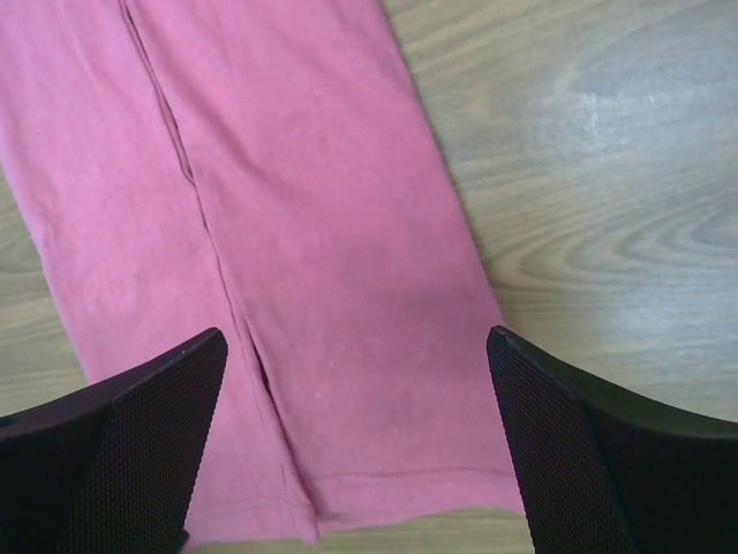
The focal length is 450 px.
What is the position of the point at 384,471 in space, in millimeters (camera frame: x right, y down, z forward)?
(7, 101, 237)

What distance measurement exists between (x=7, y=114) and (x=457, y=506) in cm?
34.5

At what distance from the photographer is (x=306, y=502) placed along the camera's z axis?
254 mm

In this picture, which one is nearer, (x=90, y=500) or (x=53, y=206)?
(x=90, y=500)

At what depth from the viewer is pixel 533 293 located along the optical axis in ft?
0.65

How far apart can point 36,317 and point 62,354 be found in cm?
3.1

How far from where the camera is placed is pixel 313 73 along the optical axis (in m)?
0.21

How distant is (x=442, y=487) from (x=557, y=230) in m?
0.14

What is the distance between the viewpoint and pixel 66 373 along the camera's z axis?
11.75 inches

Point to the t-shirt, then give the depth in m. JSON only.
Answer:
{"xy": [311, 230], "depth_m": 0.225}

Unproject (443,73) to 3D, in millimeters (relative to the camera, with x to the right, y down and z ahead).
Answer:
(31, -88, 193)

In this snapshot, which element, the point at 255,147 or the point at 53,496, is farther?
the point at 255,147

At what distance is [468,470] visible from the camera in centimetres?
22.2

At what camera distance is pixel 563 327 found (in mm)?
197

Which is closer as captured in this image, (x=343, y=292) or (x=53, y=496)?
(x=53, y=496)

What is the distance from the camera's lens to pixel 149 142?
0.24m

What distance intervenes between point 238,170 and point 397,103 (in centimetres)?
8.8

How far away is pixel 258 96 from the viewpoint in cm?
22.1
